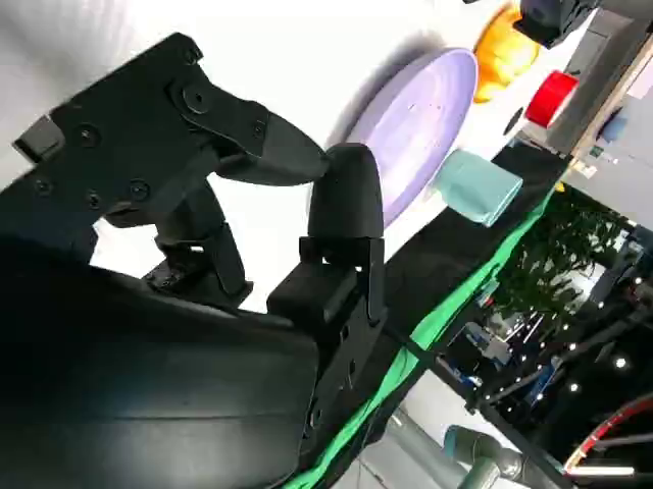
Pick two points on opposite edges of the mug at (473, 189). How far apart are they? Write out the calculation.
Physical span ≈ 8.0 cm
Edges: (460, 214), (489, 161)
Span in pixels = √((489 - 460)² + (214 - 161)²) = 60 px
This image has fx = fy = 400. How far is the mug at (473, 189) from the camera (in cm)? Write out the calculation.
Distance = focal length · physical span / span in pixels = 400 · 8.0 / 60 = 53.3 cm
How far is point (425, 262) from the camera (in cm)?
103.1
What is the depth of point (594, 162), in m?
2.363
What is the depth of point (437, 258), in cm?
103.3
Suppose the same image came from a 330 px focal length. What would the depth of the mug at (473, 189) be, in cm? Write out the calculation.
Distance = focal length · physical span / span in pixels = 330 · 8.0 / 60 = 44.0 cm
